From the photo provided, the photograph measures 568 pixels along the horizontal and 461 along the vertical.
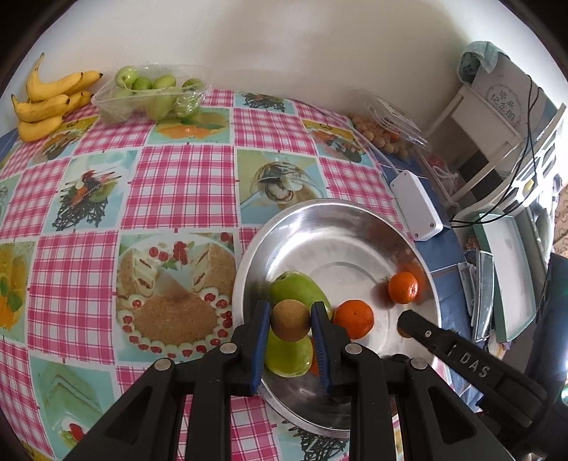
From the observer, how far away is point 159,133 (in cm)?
22.6

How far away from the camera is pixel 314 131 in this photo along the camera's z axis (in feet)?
1.114

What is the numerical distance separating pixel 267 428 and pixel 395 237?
24.2 centimetres

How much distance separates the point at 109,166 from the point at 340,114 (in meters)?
0.462

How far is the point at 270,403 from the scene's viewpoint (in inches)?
4.74

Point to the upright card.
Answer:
[503,103]

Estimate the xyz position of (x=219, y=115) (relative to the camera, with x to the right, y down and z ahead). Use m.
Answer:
(-0.108, -0.214, 0.286)

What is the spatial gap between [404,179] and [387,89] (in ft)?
0.876

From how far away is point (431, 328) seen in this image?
129 millimetres

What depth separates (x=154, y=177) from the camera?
199mm

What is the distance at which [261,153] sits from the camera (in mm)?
264

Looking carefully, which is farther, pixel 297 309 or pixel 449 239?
pixel 449 239

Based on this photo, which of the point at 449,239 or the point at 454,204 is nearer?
the point at 449,239

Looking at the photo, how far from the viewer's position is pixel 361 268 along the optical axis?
0.774ft

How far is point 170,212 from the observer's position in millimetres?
191

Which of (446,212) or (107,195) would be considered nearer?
(107,195)

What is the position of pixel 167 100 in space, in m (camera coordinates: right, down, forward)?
(-0.163, -0.202, 0.210)

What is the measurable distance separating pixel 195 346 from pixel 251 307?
5.6 cm
